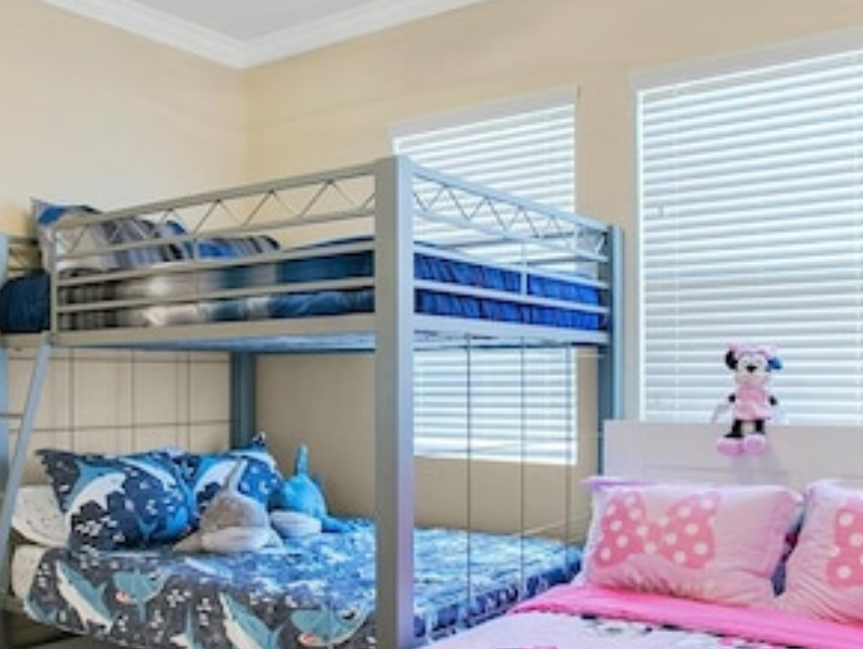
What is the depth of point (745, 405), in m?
2.91
